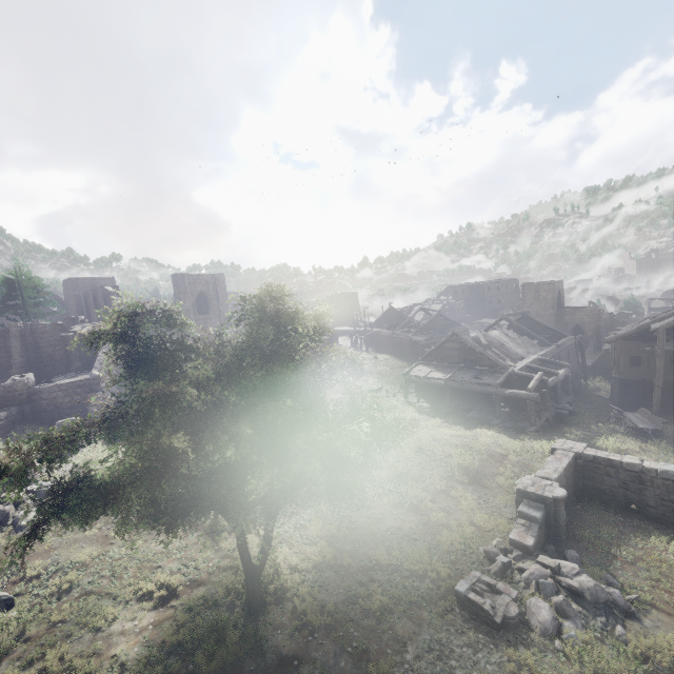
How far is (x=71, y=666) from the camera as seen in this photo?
8.67 meters

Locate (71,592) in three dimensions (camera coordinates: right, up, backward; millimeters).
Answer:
(-8723, -8377, -11055)

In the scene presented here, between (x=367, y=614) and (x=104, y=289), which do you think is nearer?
(x=367, y=614)

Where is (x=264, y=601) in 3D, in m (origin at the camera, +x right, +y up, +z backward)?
(-2.27, -8.33, -10.59)

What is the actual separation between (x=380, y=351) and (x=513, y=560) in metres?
41.1

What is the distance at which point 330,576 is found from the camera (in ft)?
38.5

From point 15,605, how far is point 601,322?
210 ft

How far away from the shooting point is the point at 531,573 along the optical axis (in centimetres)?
1120

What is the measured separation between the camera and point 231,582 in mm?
11383

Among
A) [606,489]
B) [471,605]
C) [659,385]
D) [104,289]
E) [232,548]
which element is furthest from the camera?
[104,289]

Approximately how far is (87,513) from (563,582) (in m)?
13.9

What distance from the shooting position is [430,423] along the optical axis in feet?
85.7

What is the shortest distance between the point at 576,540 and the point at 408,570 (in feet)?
23.7

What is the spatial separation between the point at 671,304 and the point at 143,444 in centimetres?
11048

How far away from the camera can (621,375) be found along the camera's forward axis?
94.7 feet

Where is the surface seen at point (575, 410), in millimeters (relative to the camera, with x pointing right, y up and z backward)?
(20516, -6295, -28984)

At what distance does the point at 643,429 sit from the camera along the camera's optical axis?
23078 mm

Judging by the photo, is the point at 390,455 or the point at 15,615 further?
the point at 390,455

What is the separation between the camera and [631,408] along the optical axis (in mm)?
29438

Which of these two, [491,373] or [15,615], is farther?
[491,373]

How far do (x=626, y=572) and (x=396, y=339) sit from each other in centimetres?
3674

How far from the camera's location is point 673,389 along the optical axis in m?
28.5

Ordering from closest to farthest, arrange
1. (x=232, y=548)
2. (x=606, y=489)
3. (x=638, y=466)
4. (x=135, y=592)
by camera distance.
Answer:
(x=135, y=592) < (x=232, y=548) < (x=638, y=466) < (x=606, y=489)
